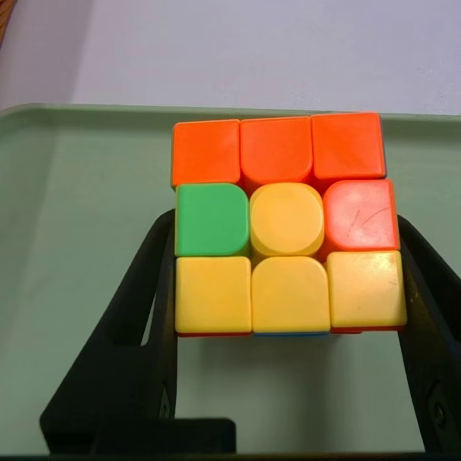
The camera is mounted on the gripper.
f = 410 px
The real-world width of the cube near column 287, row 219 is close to 1.9cm.
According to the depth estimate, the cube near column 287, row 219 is 10.8cm from the camera.
